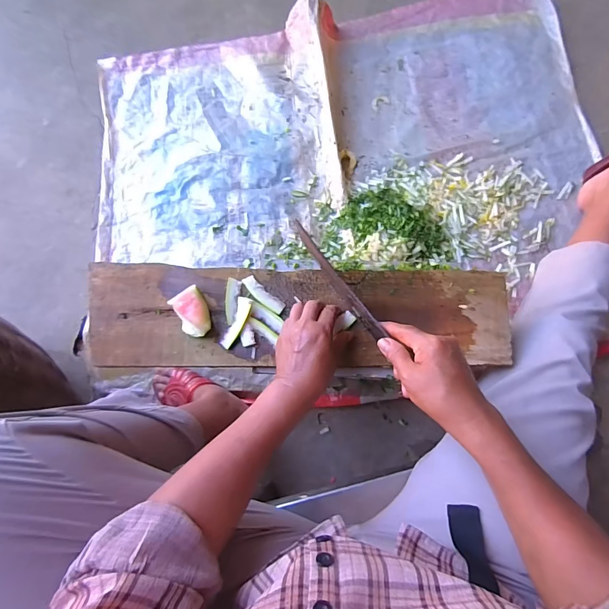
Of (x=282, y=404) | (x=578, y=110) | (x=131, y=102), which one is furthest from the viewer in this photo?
(x=131, y=102)

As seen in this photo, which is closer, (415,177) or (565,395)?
(565,395)

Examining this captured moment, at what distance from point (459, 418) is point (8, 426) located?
15.79 inches

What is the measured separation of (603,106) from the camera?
0.79m

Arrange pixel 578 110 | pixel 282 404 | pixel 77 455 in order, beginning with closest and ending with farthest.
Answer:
pixel 77 455 → pixel 282 404 → pixel 578 110

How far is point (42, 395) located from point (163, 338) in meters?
0.19

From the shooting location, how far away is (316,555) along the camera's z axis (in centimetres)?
26.3

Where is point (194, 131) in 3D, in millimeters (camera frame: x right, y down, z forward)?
(-250, -394, 899)

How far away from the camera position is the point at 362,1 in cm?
95.8

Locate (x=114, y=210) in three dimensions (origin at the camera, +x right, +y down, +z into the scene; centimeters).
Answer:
(-42.2, -20.5, 87.2)

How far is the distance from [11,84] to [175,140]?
48.7 cm

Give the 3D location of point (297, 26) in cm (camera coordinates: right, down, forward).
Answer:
(-1.1, -61.4, 86.9)

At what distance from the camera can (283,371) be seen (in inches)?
17.61

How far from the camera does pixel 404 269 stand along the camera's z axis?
0.55 metres

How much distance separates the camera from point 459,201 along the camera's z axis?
76.5 centimetres

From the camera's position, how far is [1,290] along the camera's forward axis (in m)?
0.85

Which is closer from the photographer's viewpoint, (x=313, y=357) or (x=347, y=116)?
(x=313, y=357)

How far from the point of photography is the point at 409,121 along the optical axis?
849 millimetres

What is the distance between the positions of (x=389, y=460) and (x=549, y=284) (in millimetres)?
416

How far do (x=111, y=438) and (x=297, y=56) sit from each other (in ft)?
2.88

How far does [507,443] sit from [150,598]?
309mm

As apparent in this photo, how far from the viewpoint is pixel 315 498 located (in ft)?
1.62

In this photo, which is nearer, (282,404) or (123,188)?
(282,404)
